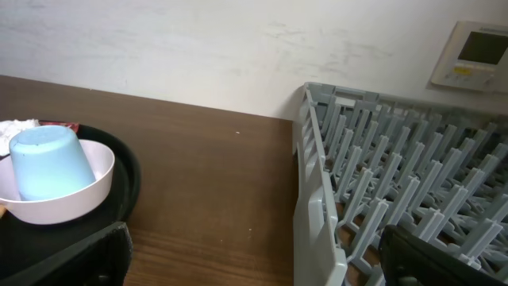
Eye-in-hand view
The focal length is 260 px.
Prompt: Along the camera axes (x right, y down, z forward), how far is the blue cup from the camera in each direction? Give signed values in centimeters.
Response: (-20.4, 3.2, 26.2)

